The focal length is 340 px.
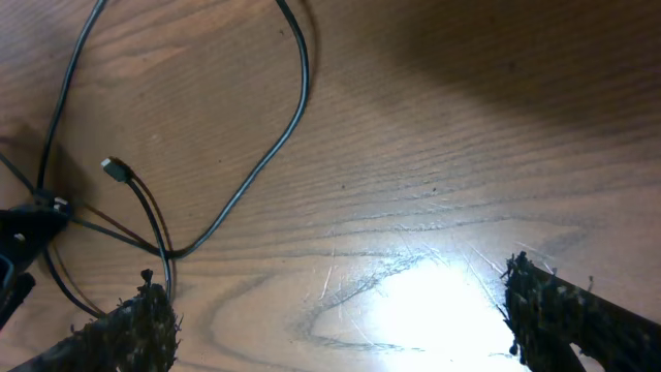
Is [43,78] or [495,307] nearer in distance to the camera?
[495,307]

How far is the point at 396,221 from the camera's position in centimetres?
20.9

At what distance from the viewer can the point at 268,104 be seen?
0.764 ft

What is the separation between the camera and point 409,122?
0.651ft

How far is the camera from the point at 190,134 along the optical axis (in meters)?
0.262

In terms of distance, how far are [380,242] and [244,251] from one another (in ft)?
0.352

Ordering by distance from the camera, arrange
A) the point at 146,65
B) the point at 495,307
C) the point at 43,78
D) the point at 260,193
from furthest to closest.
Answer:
the point at 43,78 → the point at 146,65 → the point at 260,193 → the point at 495,307

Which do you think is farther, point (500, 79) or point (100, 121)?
point (100, 121)

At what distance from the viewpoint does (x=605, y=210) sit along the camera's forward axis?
168 millimetres

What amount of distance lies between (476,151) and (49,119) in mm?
387

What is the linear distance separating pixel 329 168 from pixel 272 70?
0.078m

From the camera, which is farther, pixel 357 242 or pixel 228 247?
pixel 228 247

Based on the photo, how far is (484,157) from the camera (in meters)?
0.186

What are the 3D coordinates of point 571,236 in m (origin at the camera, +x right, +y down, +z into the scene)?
(0.129, 0.027, 0.175)

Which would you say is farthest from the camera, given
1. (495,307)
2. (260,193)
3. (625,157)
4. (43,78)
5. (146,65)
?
(43,78)

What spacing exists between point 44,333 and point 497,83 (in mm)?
510

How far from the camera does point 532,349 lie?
7.8cm

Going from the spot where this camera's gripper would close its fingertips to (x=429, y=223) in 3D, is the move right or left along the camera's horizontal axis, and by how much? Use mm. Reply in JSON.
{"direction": "right", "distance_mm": 62}

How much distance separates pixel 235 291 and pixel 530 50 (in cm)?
25.3

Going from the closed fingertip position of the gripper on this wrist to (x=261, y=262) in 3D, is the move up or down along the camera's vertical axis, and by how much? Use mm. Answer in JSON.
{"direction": "down", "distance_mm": 24}

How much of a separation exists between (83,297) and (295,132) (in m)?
0.299

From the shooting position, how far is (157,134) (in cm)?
27.6

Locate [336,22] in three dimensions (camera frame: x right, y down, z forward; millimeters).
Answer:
(5, -101, 208)

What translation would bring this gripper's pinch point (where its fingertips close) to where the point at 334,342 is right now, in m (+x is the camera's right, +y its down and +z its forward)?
(0.005, 0.078, 0.143)

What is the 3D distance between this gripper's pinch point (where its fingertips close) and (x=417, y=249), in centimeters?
12.5

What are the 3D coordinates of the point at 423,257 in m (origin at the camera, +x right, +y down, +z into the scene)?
(0.059, 0.045, 0.206)

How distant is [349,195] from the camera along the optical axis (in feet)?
0.718
